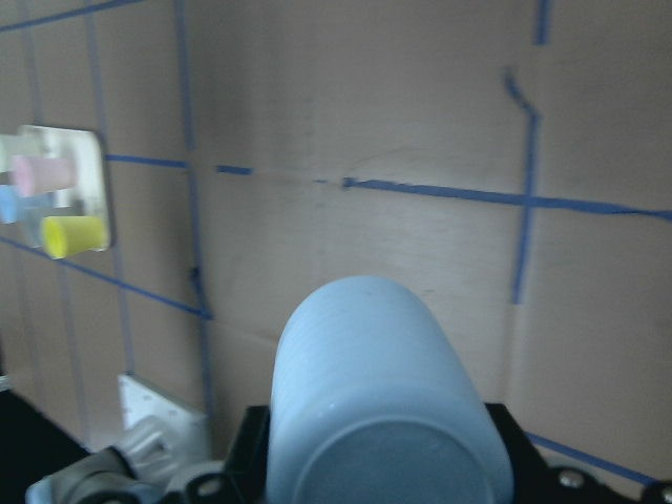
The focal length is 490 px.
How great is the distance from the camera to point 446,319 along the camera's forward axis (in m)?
0.517

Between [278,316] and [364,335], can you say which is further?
[278,316]

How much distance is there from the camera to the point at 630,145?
38.7 centimetres

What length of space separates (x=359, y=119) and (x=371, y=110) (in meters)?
0.017

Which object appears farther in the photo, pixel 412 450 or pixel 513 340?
pixel 513 340

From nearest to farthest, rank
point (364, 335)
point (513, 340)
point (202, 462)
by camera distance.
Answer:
1. point (364, 335)
2. point (513, 340)
3. point (202, 462)

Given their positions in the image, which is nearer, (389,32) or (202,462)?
(389,32)

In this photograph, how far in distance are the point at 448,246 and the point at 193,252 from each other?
1.405ft

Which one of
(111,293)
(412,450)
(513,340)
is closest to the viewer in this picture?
(412,450)

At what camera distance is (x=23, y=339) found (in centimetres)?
128.6

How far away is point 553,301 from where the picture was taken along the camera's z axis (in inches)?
17.60

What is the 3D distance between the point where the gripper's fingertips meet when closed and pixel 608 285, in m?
0.338

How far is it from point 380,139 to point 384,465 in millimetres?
449

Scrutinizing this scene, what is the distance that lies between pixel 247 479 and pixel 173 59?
700 millimetres

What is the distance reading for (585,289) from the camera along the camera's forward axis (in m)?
0.429

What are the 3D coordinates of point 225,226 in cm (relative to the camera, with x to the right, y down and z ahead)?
(-16.9, -3.3, 70.2)

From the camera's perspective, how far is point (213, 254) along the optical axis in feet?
2.394

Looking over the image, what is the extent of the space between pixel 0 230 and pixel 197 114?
86.7 cm

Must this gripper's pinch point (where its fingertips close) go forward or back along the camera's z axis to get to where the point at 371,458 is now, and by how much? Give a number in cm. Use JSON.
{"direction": "back", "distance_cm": 5.6}

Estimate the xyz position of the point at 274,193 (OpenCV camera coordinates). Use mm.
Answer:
(-88, -72, 631)

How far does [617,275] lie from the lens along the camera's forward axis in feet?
1.350

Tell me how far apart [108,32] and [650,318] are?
0.838 meters

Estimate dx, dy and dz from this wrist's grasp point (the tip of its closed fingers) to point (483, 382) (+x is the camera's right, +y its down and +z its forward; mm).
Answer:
(137, 80, 347)

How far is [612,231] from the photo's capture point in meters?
0.407

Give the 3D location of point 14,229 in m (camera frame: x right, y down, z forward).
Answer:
(-0.799, -0.047, 1.176)

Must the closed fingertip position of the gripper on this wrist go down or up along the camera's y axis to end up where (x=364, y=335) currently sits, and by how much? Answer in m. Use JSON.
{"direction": "up", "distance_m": 0.037}

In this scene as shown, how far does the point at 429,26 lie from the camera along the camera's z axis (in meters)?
0.465
